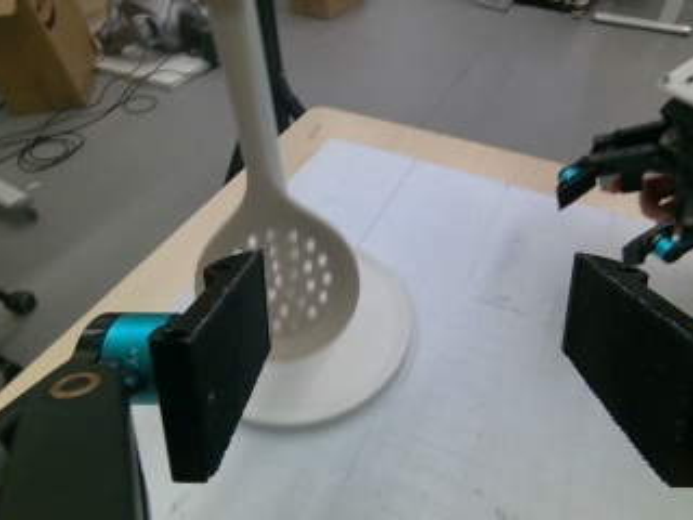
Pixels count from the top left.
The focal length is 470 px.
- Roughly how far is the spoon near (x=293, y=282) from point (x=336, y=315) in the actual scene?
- 4 centimetres
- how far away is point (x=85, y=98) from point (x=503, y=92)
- 175 centimetres
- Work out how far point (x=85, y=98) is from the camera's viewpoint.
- 198 centimetres
